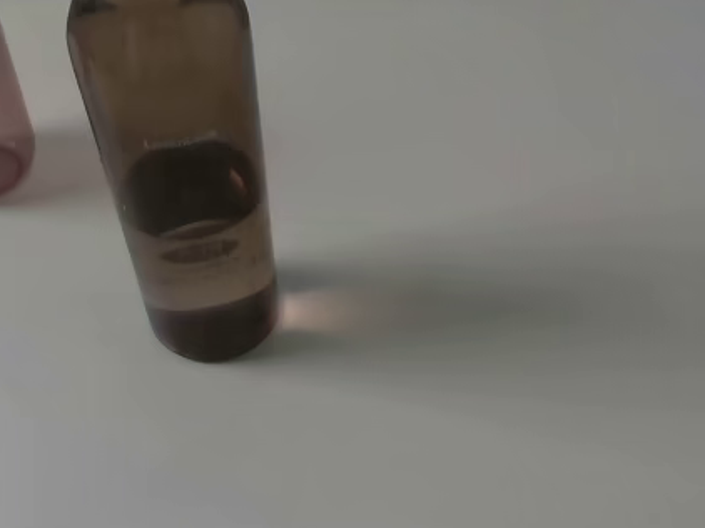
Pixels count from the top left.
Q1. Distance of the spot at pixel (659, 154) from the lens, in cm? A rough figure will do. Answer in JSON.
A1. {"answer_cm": 59}

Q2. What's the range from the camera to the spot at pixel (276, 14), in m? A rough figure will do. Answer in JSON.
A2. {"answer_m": 0.68}

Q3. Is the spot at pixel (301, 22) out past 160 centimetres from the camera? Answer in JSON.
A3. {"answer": false}

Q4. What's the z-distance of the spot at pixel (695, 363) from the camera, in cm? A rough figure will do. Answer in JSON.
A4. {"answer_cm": 49}

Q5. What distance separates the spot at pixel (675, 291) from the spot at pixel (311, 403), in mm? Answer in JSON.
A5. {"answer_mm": 193}

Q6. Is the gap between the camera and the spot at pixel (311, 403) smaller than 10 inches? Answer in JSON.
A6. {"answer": false}

